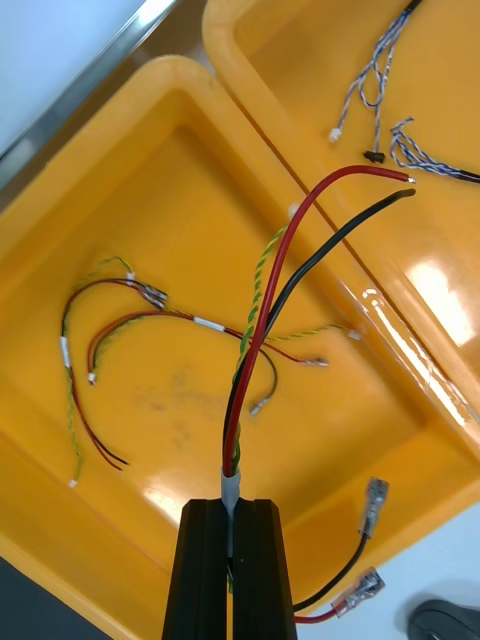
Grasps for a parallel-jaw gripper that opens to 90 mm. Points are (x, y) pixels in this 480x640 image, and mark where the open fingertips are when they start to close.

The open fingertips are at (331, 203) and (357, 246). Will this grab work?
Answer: Yes

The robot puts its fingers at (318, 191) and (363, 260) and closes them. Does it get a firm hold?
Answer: Yes

